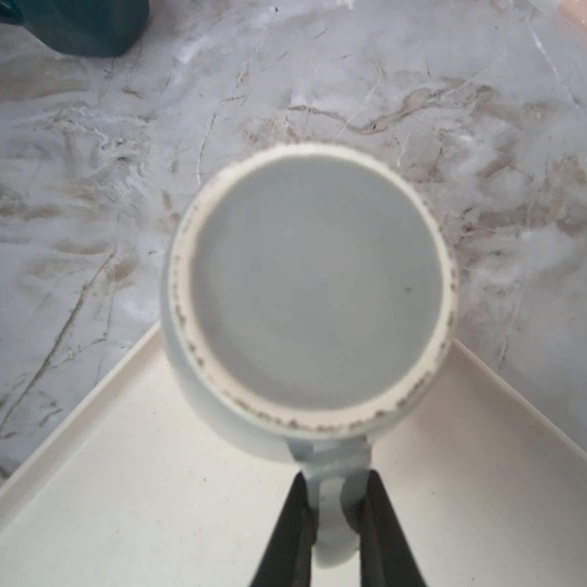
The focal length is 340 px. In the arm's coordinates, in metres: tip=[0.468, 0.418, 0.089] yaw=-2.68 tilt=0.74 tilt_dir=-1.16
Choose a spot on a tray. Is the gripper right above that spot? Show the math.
Tray: pixel (136, 508)
Where the gripper would land: (339, 489)
Offset right in the image ~ -0.084 m
Offset up in the image ~ -0.019 m
Image right, in the arm's axes = (cos(yaw), sin(yaw)) = (cos(-2.68), sin(-2.68)) = (-0.895, -0.445)
Image up, in the arm's axes = (-sin(yaw), cos(yaw)) = (0.445, -0.895)
Move = offset right * image right + offset up * image up = -0.084 * (-0.895, -0.445) + (-0.019) * (0.445, -0.895) = (0.067, 0.054) m
Goal = tip + move = (0.468, 0.418) + (0.067, 0.054) = (0.535, 0.472) m
Length of the move = sqrt(0.067**2 + 0.054**2) = 0.086 m
Lined up (within 0.02 m)? 0.086 >= 0.02, so no
